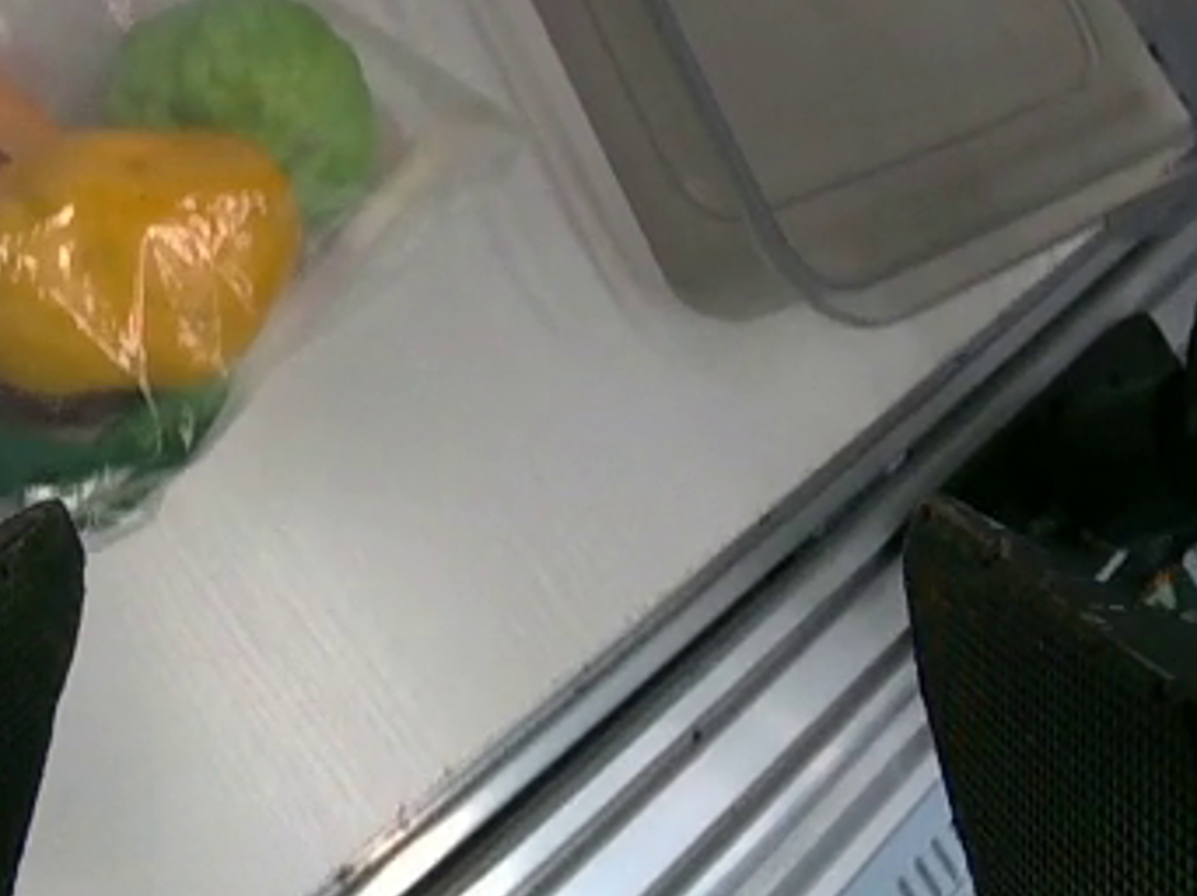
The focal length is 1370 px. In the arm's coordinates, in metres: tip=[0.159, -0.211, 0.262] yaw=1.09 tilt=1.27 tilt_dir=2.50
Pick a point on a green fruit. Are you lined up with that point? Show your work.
Green fruit: pixel (250, 61)
Going straight down, the gripper lands at: (49, 728)
Gap right in the picture ≈ 0.023 m
Gap up in the picture ≈ 0.173 m
Picture right, in the arm's axes = (cos(yaw), sin(yaw)) = (cos(1.09), sin(1.09)) = (0.462, 0.887)
Picture up, in the arm's axes = (-sin(yaw), cos(yaw)) = (-0.887, 0.462)
Move = gap right · picture right + gap up · picture up = 0.023 · (0.462, 0.887) + 0.173 · (-0.887, 0.462) = (-0.143, 0.100) m
Target = tip + move = (0.159, -0.211) + (-0.143, 0.100) = (0.016, -0.111) m
Distance to move = √((-0.143)² + 0.100²) = 0.174 m
Lined up (within 0.02 m)? 0.174 ≥ 0.02, so no
